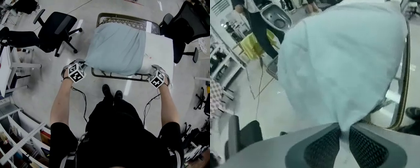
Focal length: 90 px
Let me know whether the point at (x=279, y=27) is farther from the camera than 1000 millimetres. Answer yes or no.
Yes.
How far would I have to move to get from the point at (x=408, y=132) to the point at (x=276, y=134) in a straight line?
1325 millimetres.
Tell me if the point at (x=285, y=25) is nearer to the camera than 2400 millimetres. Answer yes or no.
Yes.
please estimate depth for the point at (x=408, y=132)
431 millimetres.
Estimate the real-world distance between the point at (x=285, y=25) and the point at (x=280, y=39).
401 millimetres.
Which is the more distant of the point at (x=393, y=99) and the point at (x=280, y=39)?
The point at (x=280, y=39).
